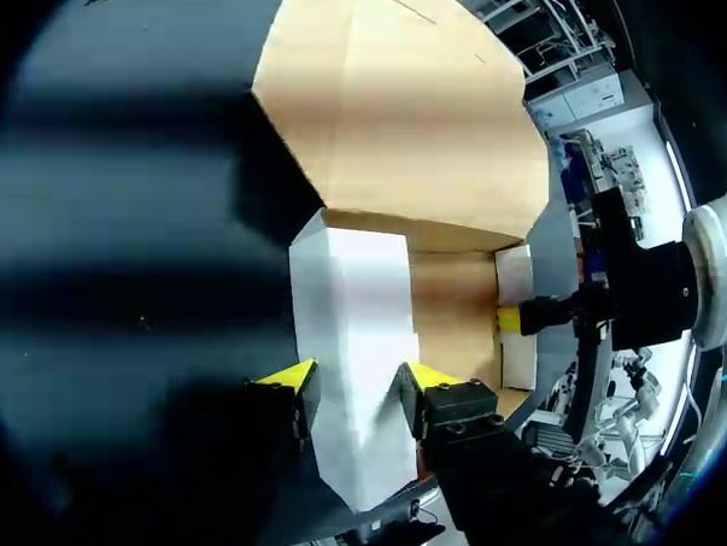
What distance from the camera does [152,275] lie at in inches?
3.45

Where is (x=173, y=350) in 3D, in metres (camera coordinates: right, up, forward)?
(-0.087, -0.036, 0.089)

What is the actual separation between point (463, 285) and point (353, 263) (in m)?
0.123

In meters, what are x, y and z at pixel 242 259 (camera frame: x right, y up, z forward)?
(-0.057, 0.006, 0.112)

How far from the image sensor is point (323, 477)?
114 mm

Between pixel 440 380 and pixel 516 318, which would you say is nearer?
pixel 440 380

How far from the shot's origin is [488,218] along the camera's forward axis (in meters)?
0.144

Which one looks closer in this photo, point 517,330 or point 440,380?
point 440,380

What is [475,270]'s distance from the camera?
20.1 centimetres

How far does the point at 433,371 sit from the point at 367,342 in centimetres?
3.0

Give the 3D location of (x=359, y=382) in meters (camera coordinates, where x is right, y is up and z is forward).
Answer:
(-0.001, -0.045, 0.097)

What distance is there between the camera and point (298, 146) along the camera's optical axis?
79mm

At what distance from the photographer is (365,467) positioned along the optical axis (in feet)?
0.305

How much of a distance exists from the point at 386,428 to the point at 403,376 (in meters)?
0.027

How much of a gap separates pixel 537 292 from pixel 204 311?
0.351m

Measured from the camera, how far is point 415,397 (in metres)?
0.085

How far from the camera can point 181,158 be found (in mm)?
96

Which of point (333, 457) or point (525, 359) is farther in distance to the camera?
point (525, 359)

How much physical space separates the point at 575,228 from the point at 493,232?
13.065 feet

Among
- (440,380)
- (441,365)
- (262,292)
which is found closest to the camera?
(440,380)

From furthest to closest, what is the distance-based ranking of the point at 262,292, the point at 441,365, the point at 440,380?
the point at 441,365
the point at 262,292
the point at 440,380

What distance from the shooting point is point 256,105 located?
11.9cm

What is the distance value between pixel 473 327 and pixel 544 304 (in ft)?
0.205
